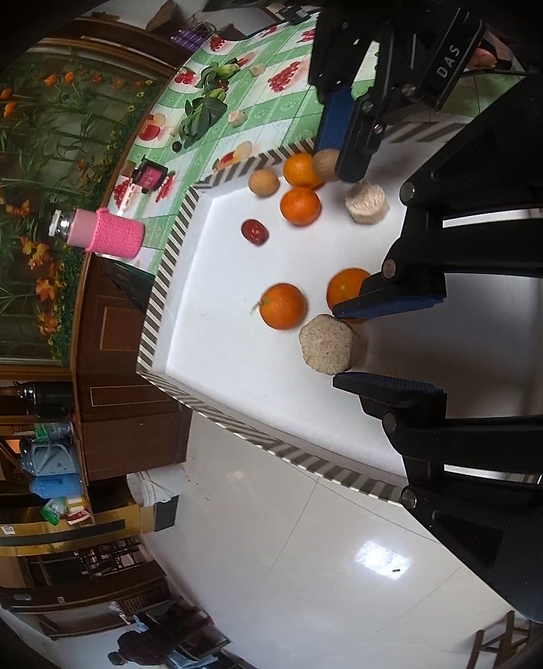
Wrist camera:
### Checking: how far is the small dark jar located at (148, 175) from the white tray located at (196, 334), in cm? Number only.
36.8

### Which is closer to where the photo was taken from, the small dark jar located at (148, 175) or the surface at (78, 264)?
small dark jar located at (148, 175)

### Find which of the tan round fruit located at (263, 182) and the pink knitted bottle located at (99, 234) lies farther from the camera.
pink knitted bottle

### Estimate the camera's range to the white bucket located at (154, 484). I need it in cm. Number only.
136.6

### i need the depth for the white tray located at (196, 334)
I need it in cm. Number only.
24.6

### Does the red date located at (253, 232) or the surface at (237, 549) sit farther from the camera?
surface at (237, 549)

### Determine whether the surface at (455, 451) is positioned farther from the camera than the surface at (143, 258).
nope

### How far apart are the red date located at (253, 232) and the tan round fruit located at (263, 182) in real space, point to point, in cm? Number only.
5.2

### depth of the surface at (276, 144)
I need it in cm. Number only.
21.9

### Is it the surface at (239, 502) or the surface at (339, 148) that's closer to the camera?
surface at (339, 148)

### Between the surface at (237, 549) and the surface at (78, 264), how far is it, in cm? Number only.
183.4

